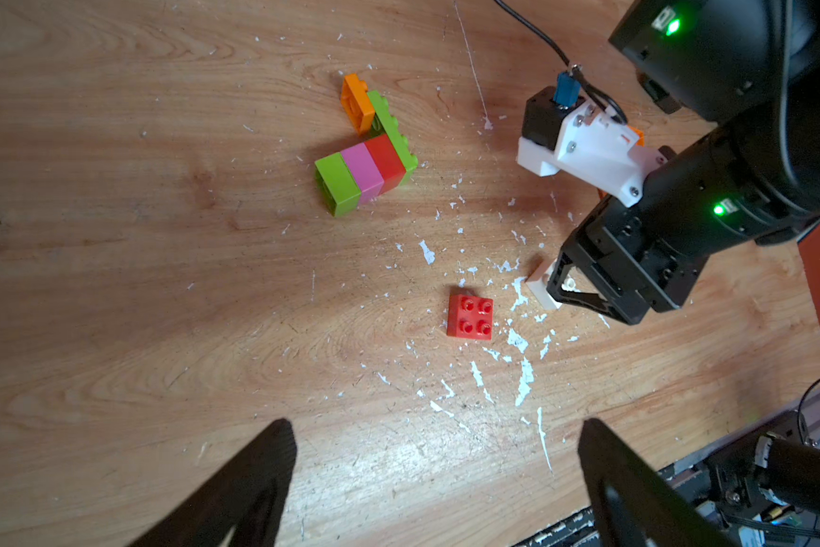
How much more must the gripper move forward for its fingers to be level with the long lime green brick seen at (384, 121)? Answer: 19.6 centimetres
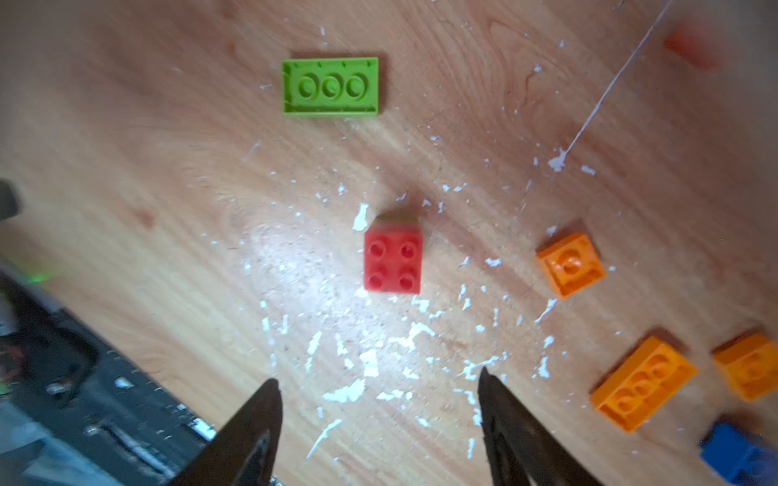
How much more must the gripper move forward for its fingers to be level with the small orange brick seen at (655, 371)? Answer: 7.4 centimetres
